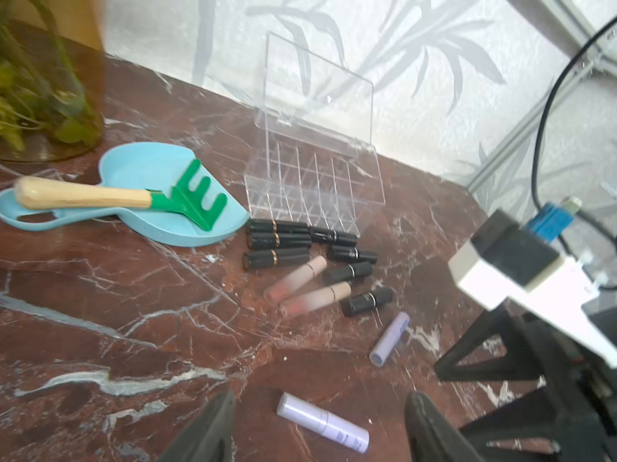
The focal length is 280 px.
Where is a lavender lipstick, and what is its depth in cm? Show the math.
Location: (323, 423)
Edge pixels: (279, 401), (368, 444)
Span in the image = sqrt((368 - 279)^2 + (444 - 401)^2) = 99 px
Actual span ≈ 8.5 cm
Depth = focal length * actual span / span in the image = 280 * 8.5 / 99 = 24.0 cm
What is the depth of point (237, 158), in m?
0.42
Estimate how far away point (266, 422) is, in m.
0.23
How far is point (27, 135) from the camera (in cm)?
26.0
